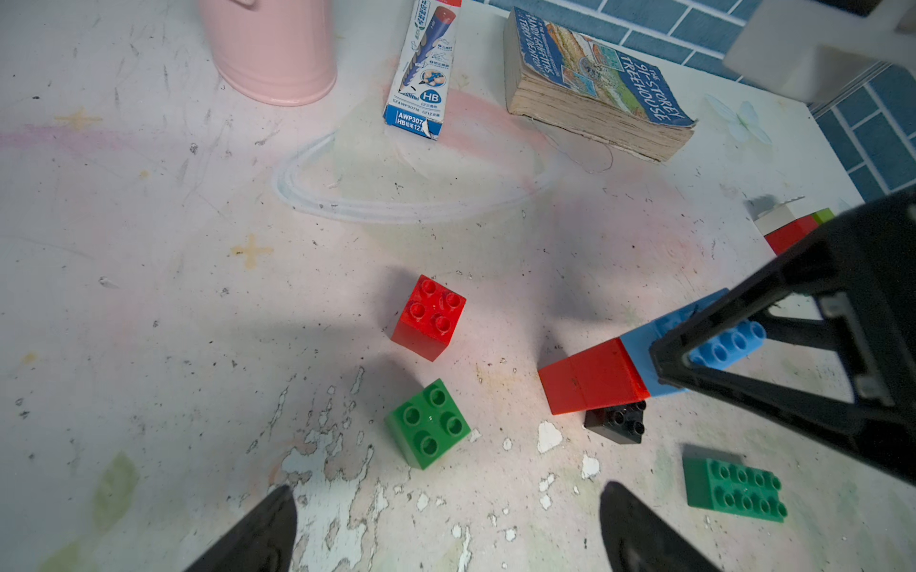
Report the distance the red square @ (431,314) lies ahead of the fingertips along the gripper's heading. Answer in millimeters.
104 mm
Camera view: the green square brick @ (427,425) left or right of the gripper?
left
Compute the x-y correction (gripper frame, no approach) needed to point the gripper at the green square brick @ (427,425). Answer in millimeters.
left by 10 mm, down by 38 mm
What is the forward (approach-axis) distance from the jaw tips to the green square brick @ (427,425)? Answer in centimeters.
5.9 cm
